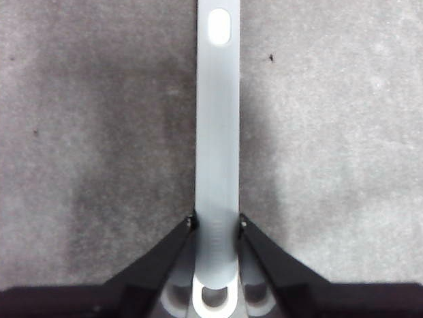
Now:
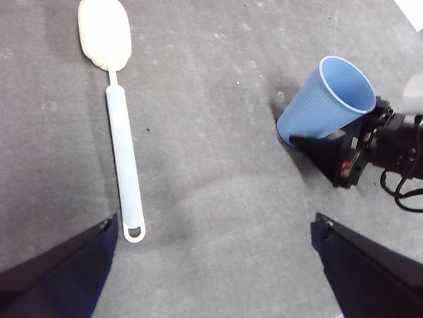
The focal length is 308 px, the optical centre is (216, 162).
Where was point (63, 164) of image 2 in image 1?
[86, 122]
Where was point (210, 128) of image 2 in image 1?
[397, 68]
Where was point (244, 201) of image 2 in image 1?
out of view
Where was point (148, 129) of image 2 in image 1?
[271, 57]
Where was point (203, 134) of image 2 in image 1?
[381, 80]
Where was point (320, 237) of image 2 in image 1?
on the gripper
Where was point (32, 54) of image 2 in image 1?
out of view
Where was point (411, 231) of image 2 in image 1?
out of view
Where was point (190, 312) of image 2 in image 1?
out of view
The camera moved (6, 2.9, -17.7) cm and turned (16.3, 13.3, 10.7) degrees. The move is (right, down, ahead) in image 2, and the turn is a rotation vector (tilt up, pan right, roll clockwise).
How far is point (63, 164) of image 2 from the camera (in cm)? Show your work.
Match in image 1: (86, 122)
Lens distortion: small
With the camera's turn undone = (86, 122) rotated by (-16.3, -13.3, -10.7) degrees = (-10, 247)
Disparity in y = 247 − 164 = 83 px
Pixels from centre = 247 − 162 = 85 px
Depth = (focal length × move down − pixels from centre × move ahead) ÷ disparity = (308 × 2.9 − 85 × (-17.7)) ÷ 83 = (893.2 − (-1504.5)) ÷ 83 = 2397.7 ÷ 83 = 28.9 cm
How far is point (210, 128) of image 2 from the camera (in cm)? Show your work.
Match in image 1: (397, 68)
Lens distortion: small
With the camera's turn undone = (397, 68) rotated by (-16.3, -13.3, -10.7) degrees = (295, 141)
Disparity in x = 295 − 210 = 85 px
Pixels from centre = 295 − 216 = 79 px
Depth = (focal length × move right − pixels from centre × move ahead) ÷ disparity = (308 × 6 − 79 × (-17.7)) ÷ 85 = (1848 − (-1398.3)) ÷ 85 = 3246.3 ÷ 85 = 38.2 cm
